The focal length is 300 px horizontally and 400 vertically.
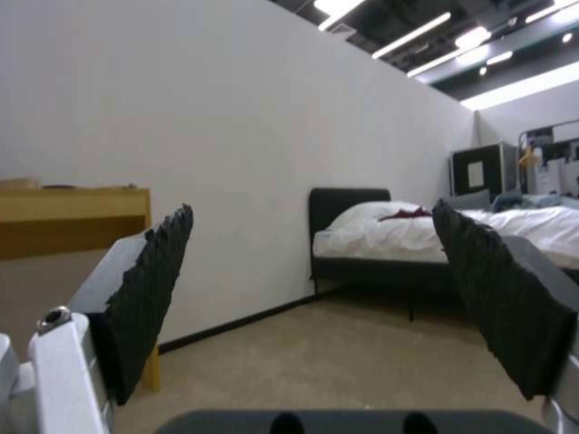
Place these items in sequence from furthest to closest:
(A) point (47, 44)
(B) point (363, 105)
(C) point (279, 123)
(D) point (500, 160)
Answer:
(D) point (500, 160) → (B) point (363, 105) → (C) point (279, 123) → (A) point (47, 44)

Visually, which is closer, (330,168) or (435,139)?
(330,168)

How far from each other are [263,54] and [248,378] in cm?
196.0

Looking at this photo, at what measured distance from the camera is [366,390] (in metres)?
1.339

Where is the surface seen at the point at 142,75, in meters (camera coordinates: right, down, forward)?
(-0.945, -0.683, 1.920)

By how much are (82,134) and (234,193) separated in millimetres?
998

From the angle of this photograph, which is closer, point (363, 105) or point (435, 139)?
point (363, 105)

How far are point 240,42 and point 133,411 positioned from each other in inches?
80.72

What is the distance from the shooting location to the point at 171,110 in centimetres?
203.4

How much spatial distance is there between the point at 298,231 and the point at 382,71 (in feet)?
6.816

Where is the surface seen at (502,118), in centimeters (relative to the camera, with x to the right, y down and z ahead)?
(410.9, -142.6, 566.1)

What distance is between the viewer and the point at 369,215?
2722 mm

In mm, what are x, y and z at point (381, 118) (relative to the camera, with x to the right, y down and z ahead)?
(1151, -919, 3688)

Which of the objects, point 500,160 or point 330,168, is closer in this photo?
point 330,168

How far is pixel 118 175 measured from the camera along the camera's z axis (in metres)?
1.819

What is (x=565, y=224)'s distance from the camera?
157.0cm

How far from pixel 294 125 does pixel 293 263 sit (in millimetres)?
954

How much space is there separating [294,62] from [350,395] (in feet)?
7.390

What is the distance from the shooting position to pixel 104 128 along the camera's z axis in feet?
5.833

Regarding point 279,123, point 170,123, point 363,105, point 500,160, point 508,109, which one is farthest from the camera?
point 508,109

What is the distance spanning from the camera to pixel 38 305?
1574mm

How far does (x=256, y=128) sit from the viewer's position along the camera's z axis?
2.477m

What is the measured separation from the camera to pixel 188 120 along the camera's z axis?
2106 mm
